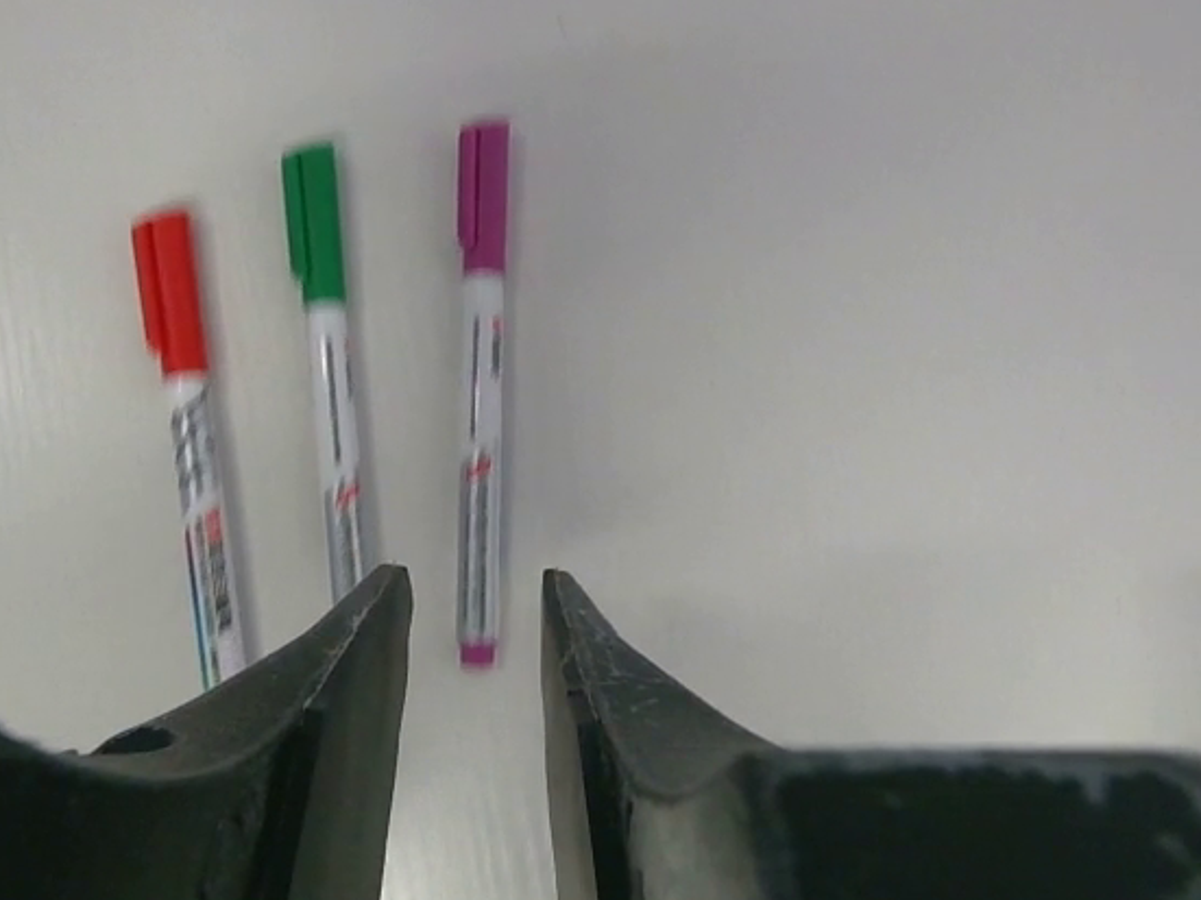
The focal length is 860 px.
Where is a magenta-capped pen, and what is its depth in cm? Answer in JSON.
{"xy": [480, 436], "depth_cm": 22.1}
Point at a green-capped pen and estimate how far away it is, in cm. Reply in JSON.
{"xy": [334, 436], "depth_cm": 21.1}
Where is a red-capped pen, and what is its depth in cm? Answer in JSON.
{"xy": [197, 480], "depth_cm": 20.3}
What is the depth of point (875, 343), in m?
0.241
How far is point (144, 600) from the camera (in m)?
0.208
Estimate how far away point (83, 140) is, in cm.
20.7
